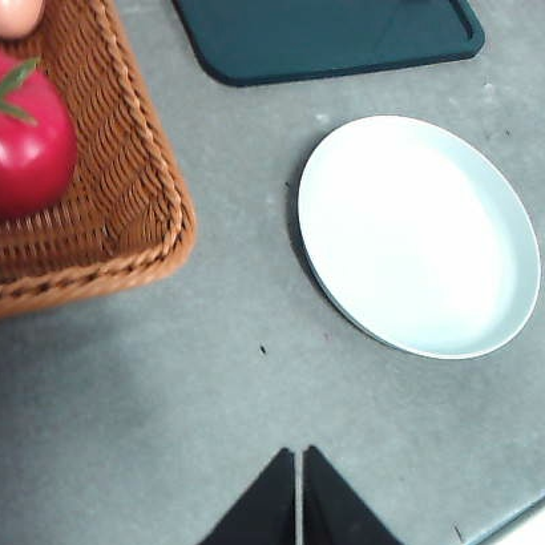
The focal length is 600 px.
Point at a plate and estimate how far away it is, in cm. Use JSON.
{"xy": [420, 245], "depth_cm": 43.1}
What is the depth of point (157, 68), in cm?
41.3
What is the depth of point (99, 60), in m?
0.337
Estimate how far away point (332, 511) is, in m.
0.094
